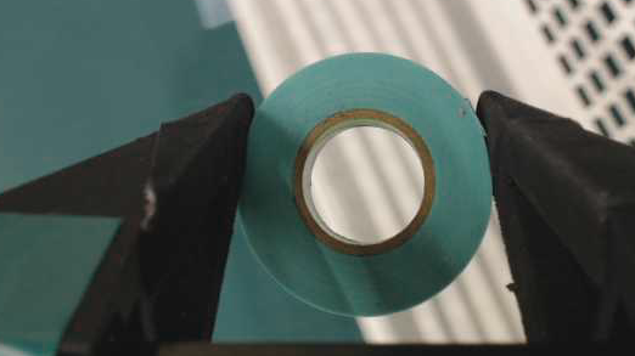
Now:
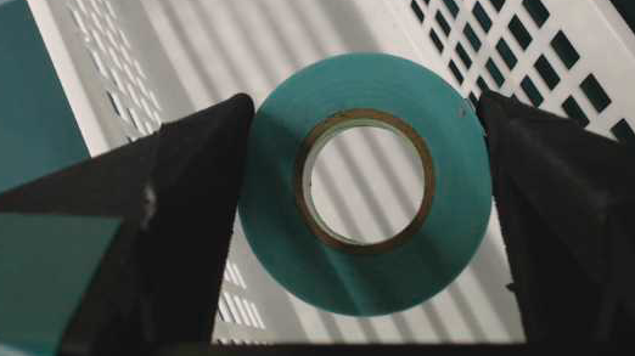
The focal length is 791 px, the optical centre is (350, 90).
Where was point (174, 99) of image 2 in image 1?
[284, 43]
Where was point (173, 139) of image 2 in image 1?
on the gripper
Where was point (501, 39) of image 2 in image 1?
[605, 1]
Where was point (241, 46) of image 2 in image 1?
[347, 0]
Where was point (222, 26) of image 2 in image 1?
out of view
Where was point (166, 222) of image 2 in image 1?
on the gripper
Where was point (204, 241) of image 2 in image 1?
on the gripper
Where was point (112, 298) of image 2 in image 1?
on the gripper
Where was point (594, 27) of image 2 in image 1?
out of view
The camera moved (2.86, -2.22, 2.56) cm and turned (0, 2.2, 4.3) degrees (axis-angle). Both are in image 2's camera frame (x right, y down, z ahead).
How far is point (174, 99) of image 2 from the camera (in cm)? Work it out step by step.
In image 1: (284, 43)
Lens distortion: small
With the camera's turn undone = (284, 43) rotated by (0, -2.2, -4.3) degrees = (250, 49)
Disparity in x = 250 - 174 = 76 px
Pixels from centre = 250 - 350 = -100 px
Depth = (focal length * move right - pixels from centre * move ahead) / disparity = (791 * 2.86 - (-100) * 2.56) / 76 = (2262.26 - (-256)) / 76 = 2518.26 / 76 = 33.1 cm
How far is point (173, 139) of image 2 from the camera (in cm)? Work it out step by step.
In image 1: it moves with the camera, so can't triangulate
Depth by eye: about 12.2 cm
